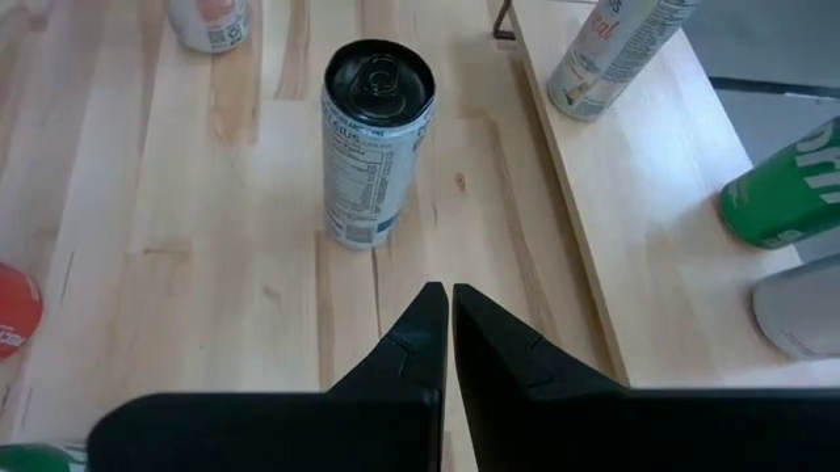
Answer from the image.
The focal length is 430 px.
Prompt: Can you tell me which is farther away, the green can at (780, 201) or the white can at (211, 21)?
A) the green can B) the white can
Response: B

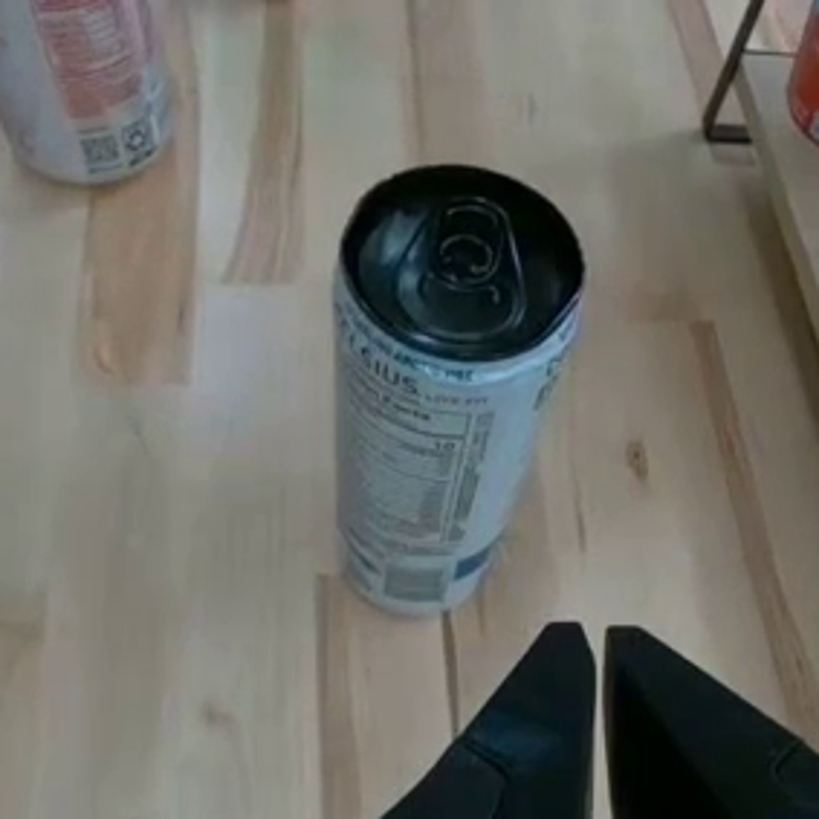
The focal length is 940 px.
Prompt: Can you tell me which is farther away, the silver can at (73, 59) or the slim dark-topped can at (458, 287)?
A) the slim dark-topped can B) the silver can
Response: B

